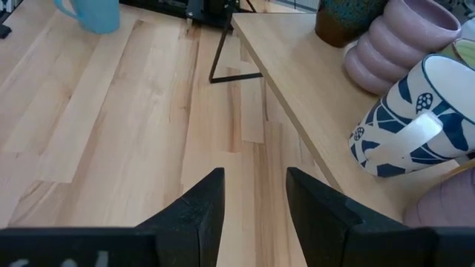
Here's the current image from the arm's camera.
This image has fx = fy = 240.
The blue mug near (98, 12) doesn't move. Which way, right or left, does the handle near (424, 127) need to travel in the image to reach it? Return JSON. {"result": "left"}
The handle is where the blue mug needs to go. Does it have to move closer to the camera or farther from the camera? Return JSON. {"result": "closer"}
To head to the blue mug, should the handle move down or up in the image? Return JSON. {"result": "up"}
For grasp planning: is the width of the handle more than 0.03 m? Return JSON. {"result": false}
